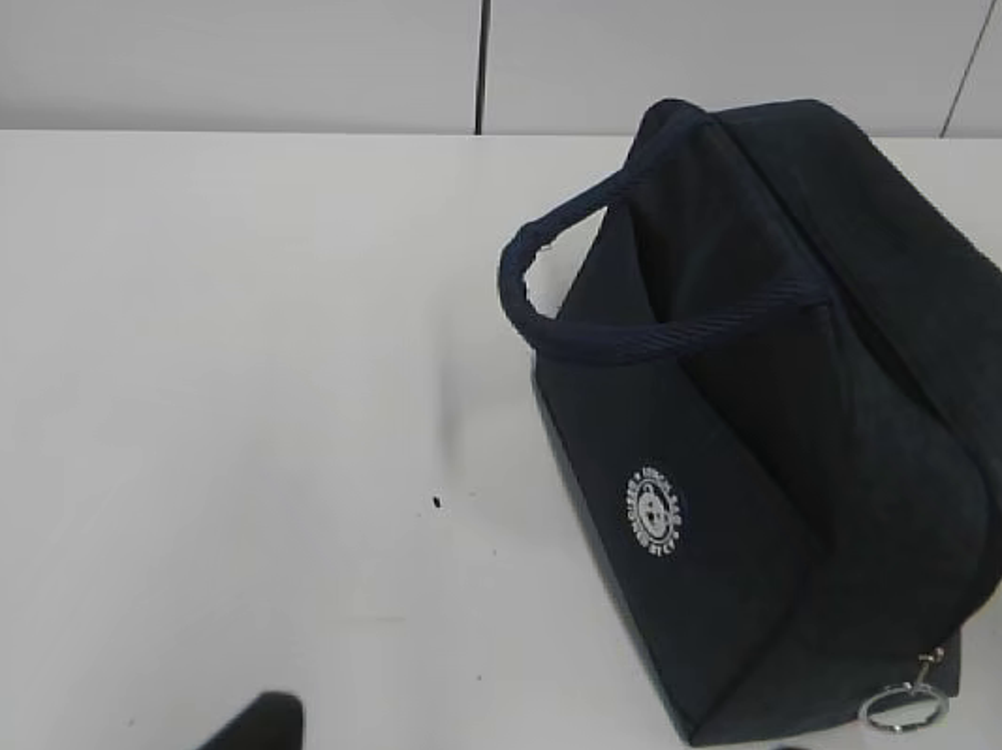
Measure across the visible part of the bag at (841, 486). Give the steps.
Actual size ≈ 25.7 cm
Opposite edges: (684, 101), (937, 719)
Size in pixels = √((937 − 684)² + (719 − 101)²) = 668 px
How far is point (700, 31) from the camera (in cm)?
64.3
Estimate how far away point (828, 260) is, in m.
0.32
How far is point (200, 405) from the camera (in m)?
0.46
